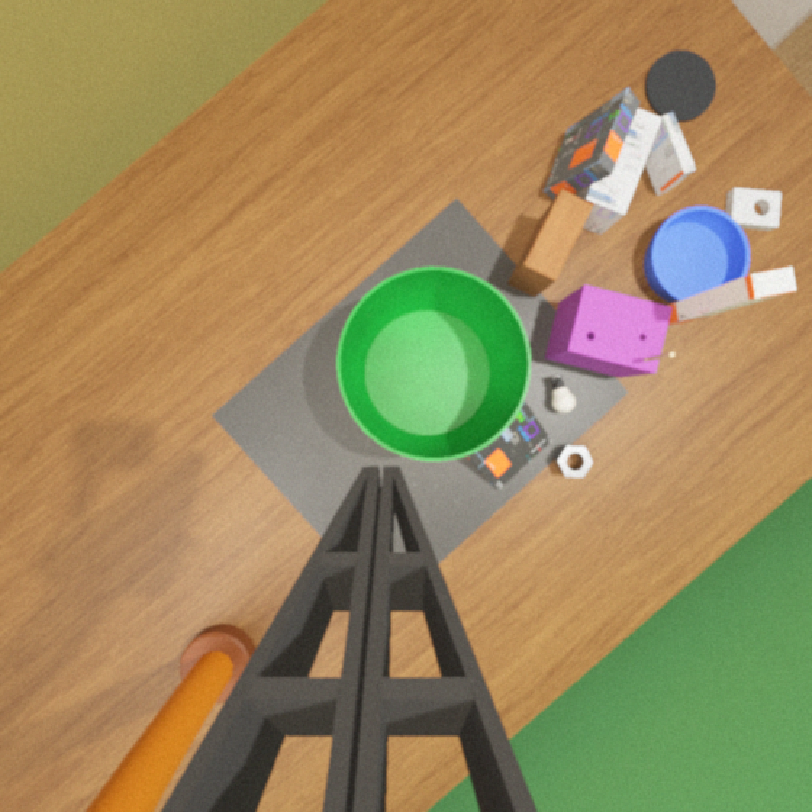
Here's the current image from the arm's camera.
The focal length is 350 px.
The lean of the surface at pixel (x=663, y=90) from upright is 90 deg.
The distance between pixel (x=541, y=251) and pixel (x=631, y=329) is 0.14 m.
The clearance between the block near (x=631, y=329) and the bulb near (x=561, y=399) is 0.02 m.
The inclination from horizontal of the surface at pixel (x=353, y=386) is 81 deg.
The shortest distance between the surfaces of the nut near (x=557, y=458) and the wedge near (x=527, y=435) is 0.01 m.
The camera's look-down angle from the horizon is 89 deg.
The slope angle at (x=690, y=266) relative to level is 0 deg.
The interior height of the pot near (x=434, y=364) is 0.10 m.
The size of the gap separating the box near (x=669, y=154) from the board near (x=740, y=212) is 0.08 m.
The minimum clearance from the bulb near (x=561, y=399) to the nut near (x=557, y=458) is 0.04 m.
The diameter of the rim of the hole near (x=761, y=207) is 0.02 m.
